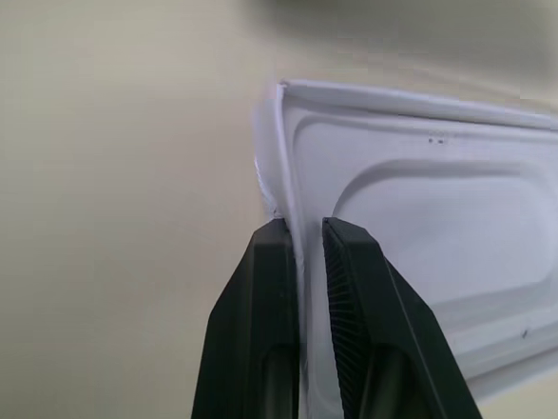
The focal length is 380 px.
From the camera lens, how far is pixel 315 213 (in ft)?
0.325

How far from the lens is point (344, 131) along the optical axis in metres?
0.109

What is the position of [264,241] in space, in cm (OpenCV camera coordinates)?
(-0.3, 0.7, 7.7)

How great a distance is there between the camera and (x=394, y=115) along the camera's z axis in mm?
118

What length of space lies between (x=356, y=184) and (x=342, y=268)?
4.1cm

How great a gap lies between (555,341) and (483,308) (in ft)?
0.118

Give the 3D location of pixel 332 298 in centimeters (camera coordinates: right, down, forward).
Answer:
(1.1, 1.8, 7.8)

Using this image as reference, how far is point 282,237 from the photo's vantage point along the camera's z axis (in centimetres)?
7.9

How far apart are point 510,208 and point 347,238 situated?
0.291ft

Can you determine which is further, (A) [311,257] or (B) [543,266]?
(B) [543,266]

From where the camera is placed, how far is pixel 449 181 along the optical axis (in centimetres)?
12.4

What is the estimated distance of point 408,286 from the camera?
0.228ft

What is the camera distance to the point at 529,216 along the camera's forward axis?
13.8 centimetres

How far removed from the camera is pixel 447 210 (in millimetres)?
121

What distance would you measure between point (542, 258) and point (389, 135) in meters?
0.077

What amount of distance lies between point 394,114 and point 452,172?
0.029m

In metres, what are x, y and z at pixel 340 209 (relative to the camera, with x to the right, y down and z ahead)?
(0.017, 0.000, 0.105)

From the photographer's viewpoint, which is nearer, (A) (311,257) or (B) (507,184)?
(A) (311,257)

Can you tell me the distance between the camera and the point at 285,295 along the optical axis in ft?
0.212

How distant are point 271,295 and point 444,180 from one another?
0.275 ft

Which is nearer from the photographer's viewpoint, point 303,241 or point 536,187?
point 303,241
